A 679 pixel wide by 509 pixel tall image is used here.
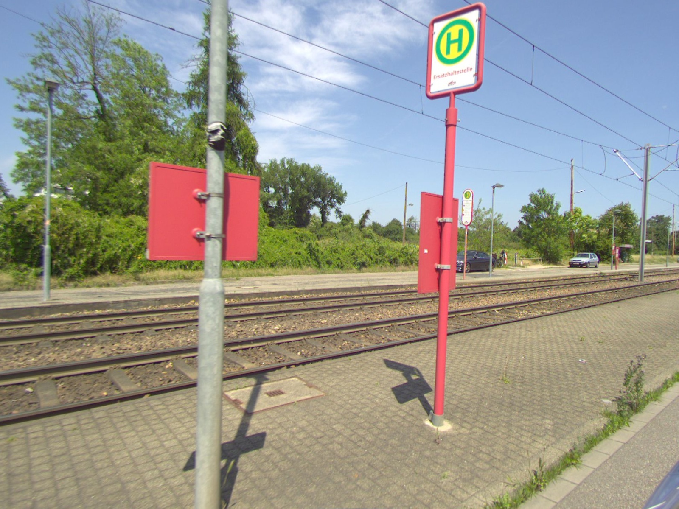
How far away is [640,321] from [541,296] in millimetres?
6131

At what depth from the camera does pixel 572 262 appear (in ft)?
130

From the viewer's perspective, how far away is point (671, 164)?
2179 cm

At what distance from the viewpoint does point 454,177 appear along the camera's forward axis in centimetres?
326

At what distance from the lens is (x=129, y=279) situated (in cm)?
1590

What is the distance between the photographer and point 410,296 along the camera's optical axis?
44.0ft

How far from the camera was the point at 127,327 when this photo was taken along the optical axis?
289 inches

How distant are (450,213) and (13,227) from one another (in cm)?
1584

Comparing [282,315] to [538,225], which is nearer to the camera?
[282,315]

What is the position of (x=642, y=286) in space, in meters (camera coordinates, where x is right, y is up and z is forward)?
(13.96, -1.40, 18.86)

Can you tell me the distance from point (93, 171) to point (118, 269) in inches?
385

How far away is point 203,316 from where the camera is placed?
30.0 feet

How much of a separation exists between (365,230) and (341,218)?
19.5 ft

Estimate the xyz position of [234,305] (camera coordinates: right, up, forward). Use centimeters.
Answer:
(-248, -116, 1017)

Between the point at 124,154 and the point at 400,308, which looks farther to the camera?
the point at 124,154

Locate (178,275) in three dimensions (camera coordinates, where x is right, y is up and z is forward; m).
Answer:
(-6.38, -0.82, 17.05)

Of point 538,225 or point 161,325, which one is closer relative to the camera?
point 161,325

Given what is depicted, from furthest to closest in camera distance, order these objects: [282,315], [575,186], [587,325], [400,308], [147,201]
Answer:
1. [575,186]
2. [147,201]
3. [400,308]
4. [282,315]
5. [587,325]

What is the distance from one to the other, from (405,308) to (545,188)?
37.4 meters

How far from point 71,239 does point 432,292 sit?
12.3 metres

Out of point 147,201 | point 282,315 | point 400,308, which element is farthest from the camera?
point 147,201

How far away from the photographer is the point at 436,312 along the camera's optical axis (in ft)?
30.9

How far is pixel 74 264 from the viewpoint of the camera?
48.4 feet
